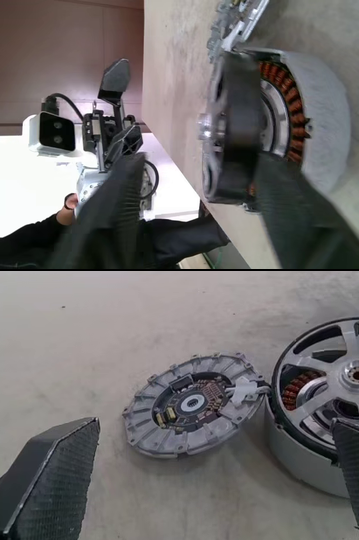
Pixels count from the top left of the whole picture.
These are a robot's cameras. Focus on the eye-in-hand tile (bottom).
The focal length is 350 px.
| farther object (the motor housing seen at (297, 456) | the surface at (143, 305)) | the surface at (143, 305) |
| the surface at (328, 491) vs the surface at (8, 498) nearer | the surface at (8, 498) |
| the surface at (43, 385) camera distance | 0.252 meters |
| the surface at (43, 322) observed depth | 0.326 meters |
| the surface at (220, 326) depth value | 0.287 meters |
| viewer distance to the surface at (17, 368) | 0.273 meters |
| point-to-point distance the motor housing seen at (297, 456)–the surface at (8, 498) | 0.131 meters |
